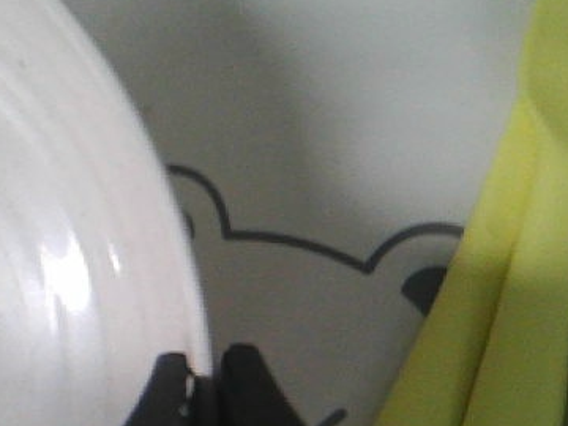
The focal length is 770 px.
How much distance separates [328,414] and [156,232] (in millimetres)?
73

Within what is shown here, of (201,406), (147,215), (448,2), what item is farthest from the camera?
(448,2)

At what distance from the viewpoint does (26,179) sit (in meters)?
0.146

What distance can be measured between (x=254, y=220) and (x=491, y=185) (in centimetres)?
5.5

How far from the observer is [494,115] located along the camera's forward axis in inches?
7.25

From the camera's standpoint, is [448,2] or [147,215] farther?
[448,2]

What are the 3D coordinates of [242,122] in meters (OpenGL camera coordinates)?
(-0.011, 0.023, -0.197)

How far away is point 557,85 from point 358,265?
5.8cm

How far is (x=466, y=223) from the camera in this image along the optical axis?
18.1 cm

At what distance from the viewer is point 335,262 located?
7.36 inches

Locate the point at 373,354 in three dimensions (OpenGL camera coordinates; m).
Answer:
(0.020, -0.032, -0.182)

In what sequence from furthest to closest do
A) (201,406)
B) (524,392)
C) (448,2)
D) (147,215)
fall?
1. (448,2)
2. (524,392)
3. (147,215)
4. (201,406)

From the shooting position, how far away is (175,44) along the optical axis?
203 mm

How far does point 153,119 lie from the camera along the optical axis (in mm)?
202

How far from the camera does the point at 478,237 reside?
17.6cm

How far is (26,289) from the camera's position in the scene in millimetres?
149

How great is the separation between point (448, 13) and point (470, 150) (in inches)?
1.33

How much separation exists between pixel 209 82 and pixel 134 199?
0.235 ft

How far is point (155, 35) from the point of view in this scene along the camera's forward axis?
0.205m

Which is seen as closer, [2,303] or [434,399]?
[2,303]

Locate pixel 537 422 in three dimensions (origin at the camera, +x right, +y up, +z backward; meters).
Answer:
(0.051, -0.042, -0.165)

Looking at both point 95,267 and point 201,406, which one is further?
point 95,267
